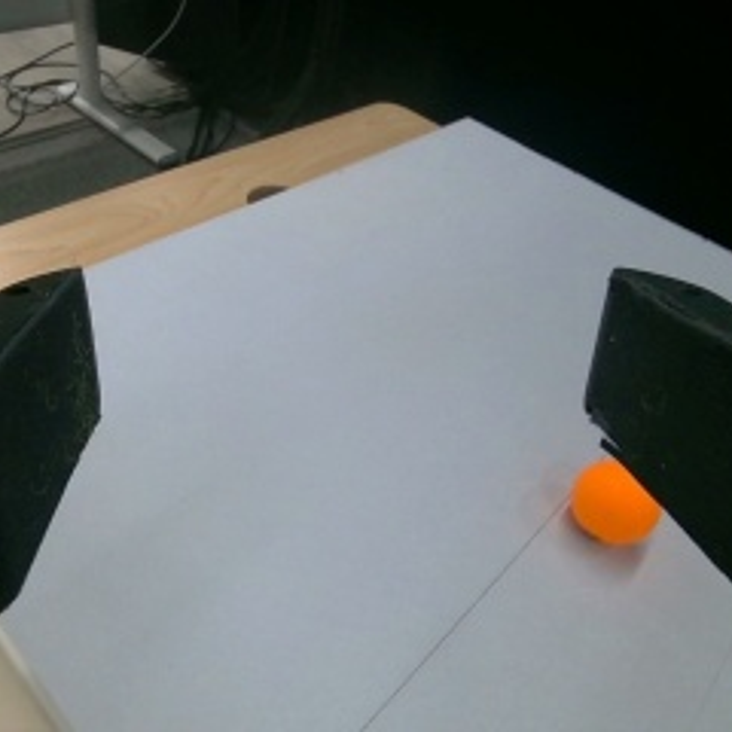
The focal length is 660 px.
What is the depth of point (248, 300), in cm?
42.3
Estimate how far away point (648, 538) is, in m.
0.333
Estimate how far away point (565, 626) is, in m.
0.292
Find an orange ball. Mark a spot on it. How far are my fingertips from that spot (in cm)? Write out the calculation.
Where the fingertips would meet: pixel (330, 337), depth ≈ 10.8 cm
Orange ball: pixel (614, 507), depth ≈ 30.5 cm
Forward = object depth - fingertip depth = 30.5 - 10.8 = 19.7 cm
Right of the fingertips ≈ 14.0 cm
Down from the fingertips ≈ 7.0 cm
Straight-line distance = √(forward² + right² + down²) = √(19.7² + 14.0² + 7.0²) = 25.2 cm
